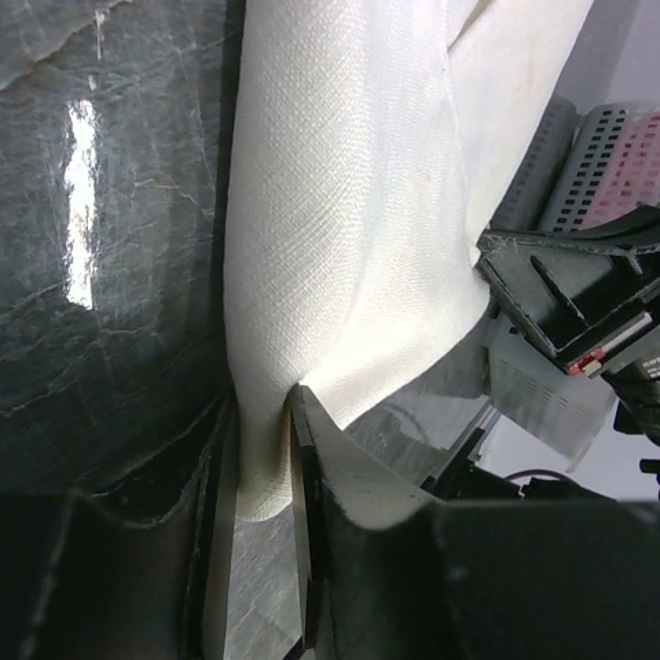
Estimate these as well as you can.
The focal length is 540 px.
Q1. Is the tool tip left of the cloth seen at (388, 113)? (yes/no)
A1. Yes

Q2. Give me the range from the camera to the cloth. Report lengths in centimetres.
A2. Roughly 15.4 cm

